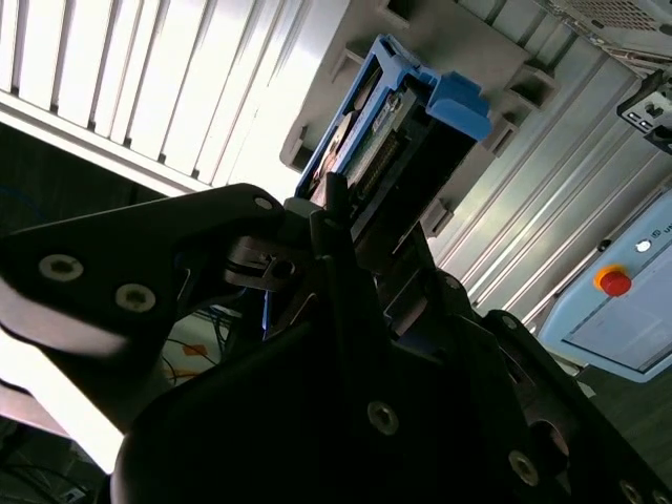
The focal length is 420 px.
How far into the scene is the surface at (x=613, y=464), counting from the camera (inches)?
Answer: The camera sees the surface at (x=613, y=464) at a depth of 3.4 in.
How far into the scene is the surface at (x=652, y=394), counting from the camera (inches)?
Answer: The camera sees the surface at (x=652, y=394) at a depth of 75.7 in.
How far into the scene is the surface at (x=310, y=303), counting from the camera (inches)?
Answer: The camera sees the surface at (x=310, y=303) at a depth of 3.8 in.
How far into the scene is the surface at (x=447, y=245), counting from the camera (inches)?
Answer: The camera sees the surface at (x=447, y=245) at a depth of 20.4 in.
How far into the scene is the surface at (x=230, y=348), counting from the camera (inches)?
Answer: The camera sees the surface at (x=230, y=348) at a depth of 57.4 in.
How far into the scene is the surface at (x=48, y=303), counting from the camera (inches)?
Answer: The camera sees the surface at (x=48, y=303) at a depth of 2.5 in.
